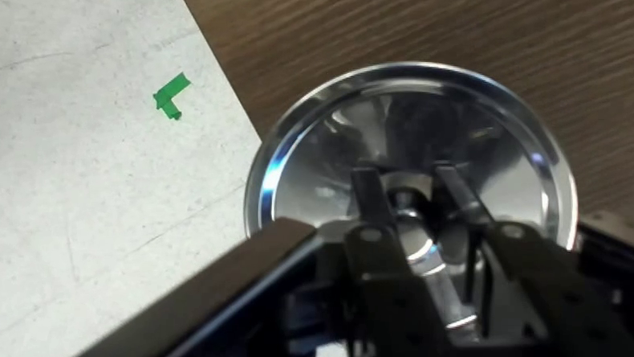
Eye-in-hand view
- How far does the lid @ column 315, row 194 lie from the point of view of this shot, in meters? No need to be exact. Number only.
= 0.18
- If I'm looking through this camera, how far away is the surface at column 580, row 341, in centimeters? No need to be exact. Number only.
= 9
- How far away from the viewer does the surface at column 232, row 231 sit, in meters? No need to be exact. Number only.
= 1.04
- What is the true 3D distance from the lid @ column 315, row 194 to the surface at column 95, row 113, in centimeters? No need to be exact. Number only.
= 91
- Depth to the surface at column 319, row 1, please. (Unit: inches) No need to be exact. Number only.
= 8
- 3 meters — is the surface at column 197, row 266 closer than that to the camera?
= yes
